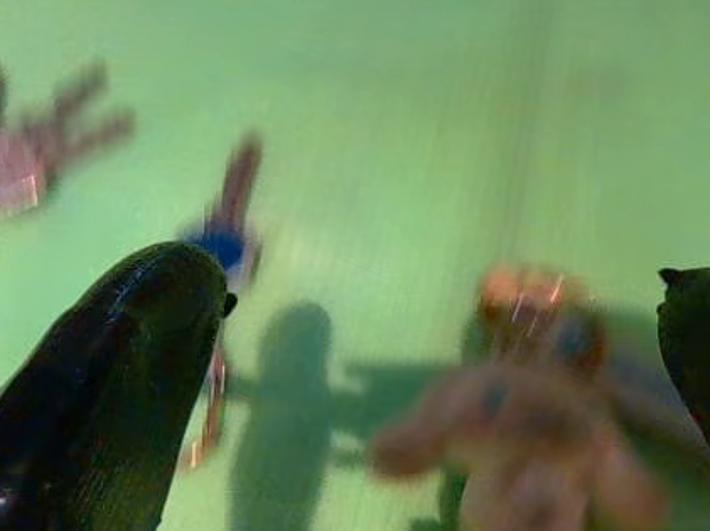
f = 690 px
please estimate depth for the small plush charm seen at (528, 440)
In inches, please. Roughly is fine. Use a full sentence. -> The small plush charm seen at (528, 440) is at a depth of 5 inches.
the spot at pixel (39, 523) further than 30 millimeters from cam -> yes
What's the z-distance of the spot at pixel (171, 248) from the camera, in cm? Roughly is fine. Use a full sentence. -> In this image, the depth of the spot at pixel (171, 248) is roughly 10 centimeters.
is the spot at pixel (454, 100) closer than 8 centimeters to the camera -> no
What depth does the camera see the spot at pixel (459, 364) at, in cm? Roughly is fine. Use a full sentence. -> The z-distance from the camera to the spot at pixel (459, 364) is 14 centimeters.
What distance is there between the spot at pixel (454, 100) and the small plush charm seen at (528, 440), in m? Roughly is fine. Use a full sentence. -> The vector from the spot at pixel (454, 100) to the small plush charm seen at (528, 440) has a length of 0.09 meters.
